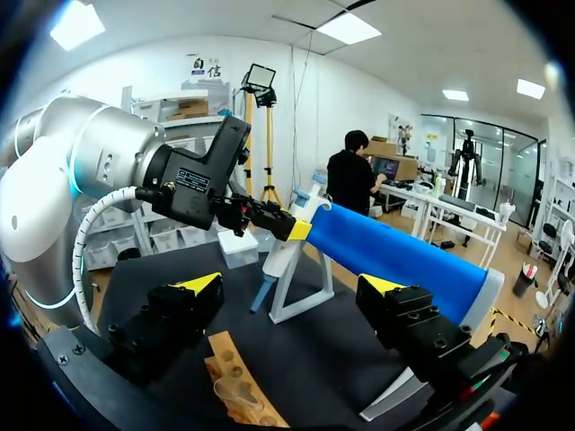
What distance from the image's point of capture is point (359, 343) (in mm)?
288

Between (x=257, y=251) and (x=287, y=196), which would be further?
(x=287, y=196)

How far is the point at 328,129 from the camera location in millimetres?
2761

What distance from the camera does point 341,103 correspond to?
274.2cm

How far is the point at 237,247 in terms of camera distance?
52.8 centimetres

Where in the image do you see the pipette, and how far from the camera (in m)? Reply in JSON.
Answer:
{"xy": [271, 259], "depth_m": 0.244}

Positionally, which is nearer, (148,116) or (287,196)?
(148,116)

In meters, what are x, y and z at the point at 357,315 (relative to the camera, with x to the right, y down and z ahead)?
(0.148, 0.238, 0.360)

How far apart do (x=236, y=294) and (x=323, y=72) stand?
3.162 metres

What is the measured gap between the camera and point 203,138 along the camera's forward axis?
4.984 ft

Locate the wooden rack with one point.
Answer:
(235, 376)

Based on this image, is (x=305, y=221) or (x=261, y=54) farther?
(x=261, y=54)

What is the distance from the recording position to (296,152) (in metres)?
2.576

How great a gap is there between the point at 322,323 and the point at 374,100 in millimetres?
3990

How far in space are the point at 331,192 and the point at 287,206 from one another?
120.0cm

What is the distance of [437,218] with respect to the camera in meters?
1.232

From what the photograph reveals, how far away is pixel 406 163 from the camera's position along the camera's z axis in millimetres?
2765

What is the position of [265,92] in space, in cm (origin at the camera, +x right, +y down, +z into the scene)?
(-26.4, -118.9, 166.1)

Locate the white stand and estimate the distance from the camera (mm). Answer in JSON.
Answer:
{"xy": [300, 286], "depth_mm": 463}

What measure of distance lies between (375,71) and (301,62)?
159.9cm
